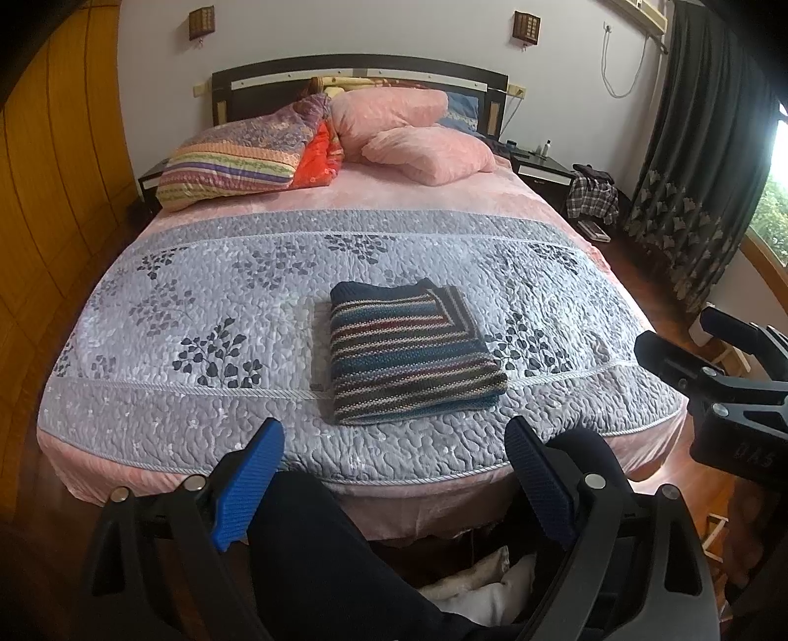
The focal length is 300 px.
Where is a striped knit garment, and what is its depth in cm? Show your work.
Pixel: (411, 353)
Edge pixels: (330, 355), (486, 343)
Size in the image = sqrt((486 - 330)^2 + (355 - 343)^2) = 156 px
Actual size ≈ 25.6 cm
Depth = focal length * actual size / size in the image = 300 * 25.6 / 156 = 49.2 cm
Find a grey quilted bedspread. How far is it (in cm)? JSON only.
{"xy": [197, 306], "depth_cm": 56.2}
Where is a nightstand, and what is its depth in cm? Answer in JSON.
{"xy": [542, 170], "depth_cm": 164.4}
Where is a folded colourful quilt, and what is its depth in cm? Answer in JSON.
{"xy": [237, 158], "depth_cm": 78.1}
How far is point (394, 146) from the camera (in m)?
1.016
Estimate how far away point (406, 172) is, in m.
1.087
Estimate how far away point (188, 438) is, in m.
0.372
